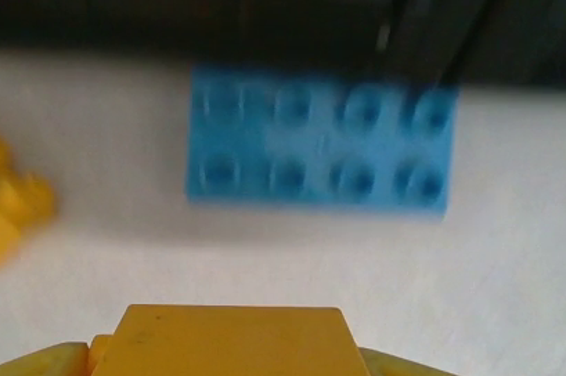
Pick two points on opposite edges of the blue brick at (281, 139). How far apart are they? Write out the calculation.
True size ≈ 6.3 cm
Edge pixels: (189, 135), (451, 149)
Size in pixels = √((451 − 189)² + (149 − 135)²) = 262 px
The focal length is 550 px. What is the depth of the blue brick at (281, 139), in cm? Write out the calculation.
Distance = focal length × true size / size in pixels = 550 × 6.3 / 262 = 13.2 cm
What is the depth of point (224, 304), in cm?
15.1
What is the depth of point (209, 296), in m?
0.151
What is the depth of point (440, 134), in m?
0.129
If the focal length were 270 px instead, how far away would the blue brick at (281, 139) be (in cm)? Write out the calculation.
Distance = focal length × true size / size in pixels = 270 × 6.3 / 262 = 6.5 cm
